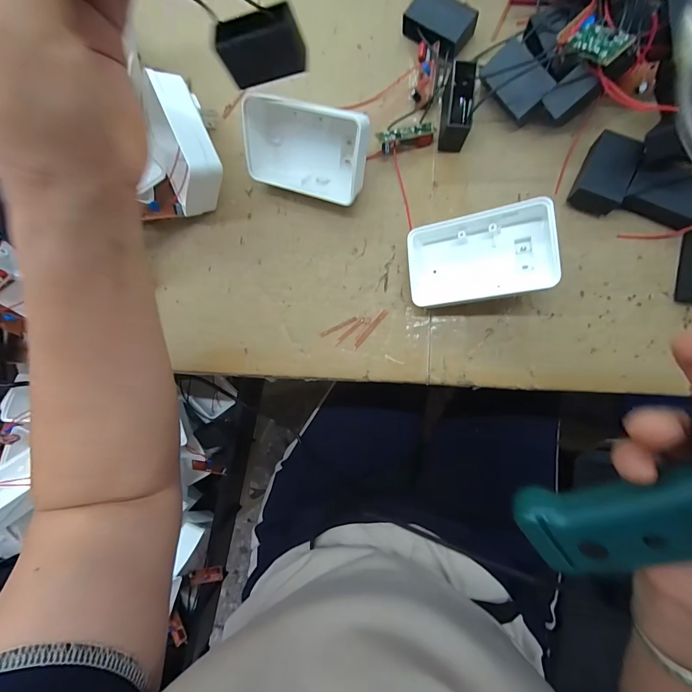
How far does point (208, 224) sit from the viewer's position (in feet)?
0.968

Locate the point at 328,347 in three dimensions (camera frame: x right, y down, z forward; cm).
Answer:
(-1.4, 0.1, 27.3)

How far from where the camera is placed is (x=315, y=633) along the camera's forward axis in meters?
0.207

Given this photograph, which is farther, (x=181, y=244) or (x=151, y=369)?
(x=181, y=244)

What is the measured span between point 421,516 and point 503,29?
429 mm

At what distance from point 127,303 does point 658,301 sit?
339 mm

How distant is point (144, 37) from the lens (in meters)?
0.294

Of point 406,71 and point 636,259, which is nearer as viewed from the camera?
point 636,259

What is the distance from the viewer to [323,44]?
28.8 centimetres

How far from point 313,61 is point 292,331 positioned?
22.2 centimetres

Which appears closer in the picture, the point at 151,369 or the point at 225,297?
the point at 151,369

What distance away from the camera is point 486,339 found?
0.258 meters

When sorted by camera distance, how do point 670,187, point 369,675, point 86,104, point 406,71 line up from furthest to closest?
1. point 406,71
2. point 670,187
3. point 369,675
4. point 86,104

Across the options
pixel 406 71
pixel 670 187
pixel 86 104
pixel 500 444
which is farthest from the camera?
pixel 500 444

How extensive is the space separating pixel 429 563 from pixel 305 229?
0.320 meters

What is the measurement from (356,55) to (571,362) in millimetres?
292

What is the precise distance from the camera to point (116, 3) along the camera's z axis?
0.157 m

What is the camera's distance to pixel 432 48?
0.264m

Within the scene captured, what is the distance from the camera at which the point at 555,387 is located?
0.251m

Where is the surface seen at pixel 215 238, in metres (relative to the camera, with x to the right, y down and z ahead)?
(-0.110, -0.090, 0.294)

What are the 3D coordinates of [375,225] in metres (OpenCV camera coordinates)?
(0.023, -0.094, 0.274)

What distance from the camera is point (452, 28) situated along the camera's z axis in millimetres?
256

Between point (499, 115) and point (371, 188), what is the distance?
10.8cm
